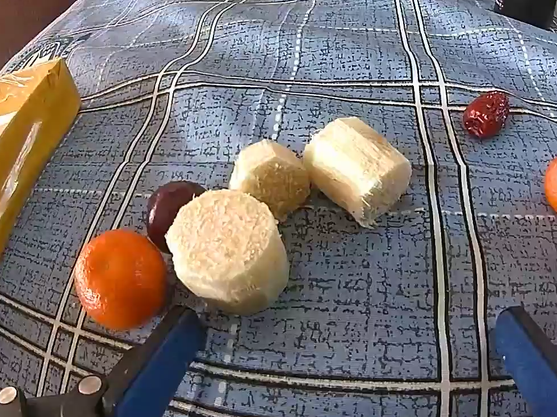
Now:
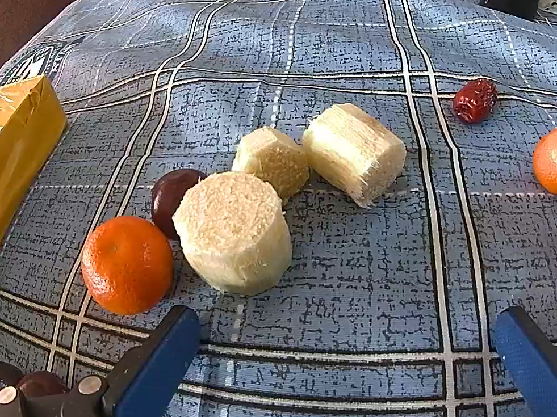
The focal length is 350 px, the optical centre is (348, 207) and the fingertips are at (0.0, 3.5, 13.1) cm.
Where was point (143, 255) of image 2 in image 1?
[134, 273]
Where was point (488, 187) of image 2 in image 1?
[496, 208]
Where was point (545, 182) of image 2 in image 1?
[556, 205]
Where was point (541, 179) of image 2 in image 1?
[552, 202]
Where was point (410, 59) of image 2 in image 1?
[421, 68]
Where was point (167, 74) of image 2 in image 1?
[170, 77]
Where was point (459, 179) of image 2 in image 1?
[466, 199]
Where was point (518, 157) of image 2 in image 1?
[529, 176]
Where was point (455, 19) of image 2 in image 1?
[468, 26]
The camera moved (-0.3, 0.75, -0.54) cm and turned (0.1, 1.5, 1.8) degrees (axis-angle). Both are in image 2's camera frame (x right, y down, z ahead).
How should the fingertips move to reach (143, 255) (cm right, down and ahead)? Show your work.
Same point in image 1: (134, 273)
Lens distortion: too large to triangulate
Estimated depth ≈ 10.1 cm
Right of the camera ≈ -6.8 cm
Down from the camera ≈ 1.6 cm
Offset = (right, down, depth) - fingertips = (-6.8, 1.6, 10.1) - (0.0, 3.5, 13.1) = (-6.8, -1.9, -3.0) cm
If I closed now, would that point be between the fingertips? no
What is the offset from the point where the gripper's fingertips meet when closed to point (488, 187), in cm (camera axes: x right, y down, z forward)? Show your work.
Same point in image 1: (496, 208)
Lens distortion: small
Without the rotation = (496, 208) rotated by (-0.1, -1.5, -1.8) degrees = (485, 204)
Shift in y = 204 - 187 = 17 px
Pixels from centre = 204 - 207 = -3 px
Depth = (focal length · move down - pixels from centre · move ahead) / shift = (350 · 0.75 - (-3) · (-0.54)) / 17 = (262.5 - 1.62) / 17 = 260.88 / 17 = 15.3 cm
Right of the camera ≈ 6.5 cm
Down from the camera ≈ -0.9 cm
Offset = (right, down, depth) - fingertips = (6.5, -0.9, 15.3) - (0.0, 3.5, 13.1) = (6.5, -4.4, 2.2) cm
If I closed now, would that point be between the fingertips? no
